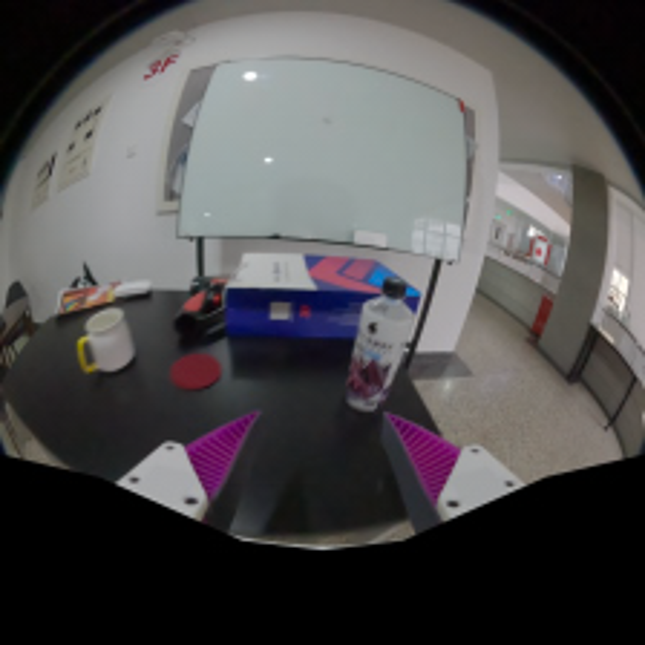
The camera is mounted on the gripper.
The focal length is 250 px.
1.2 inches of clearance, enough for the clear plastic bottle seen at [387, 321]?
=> No
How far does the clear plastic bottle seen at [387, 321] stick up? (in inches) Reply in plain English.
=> I'd say 7.2 inches.
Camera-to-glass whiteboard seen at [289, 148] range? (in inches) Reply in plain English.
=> I'd estimate 30.5 inches.
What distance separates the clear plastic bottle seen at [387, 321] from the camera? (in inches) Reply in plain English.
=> Looks like 11.1 inches.
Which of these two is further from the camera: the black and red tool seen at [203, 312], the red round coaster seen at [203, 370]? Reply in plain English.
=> The black and red tool is farther.
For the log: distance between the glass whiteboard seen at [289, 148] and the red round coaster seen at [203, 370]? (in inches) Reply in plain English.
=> It's about 32.8 inches.
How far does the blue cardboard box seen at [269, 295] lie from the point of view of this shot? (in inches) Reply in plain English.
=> About 18.7 inches from the camera.
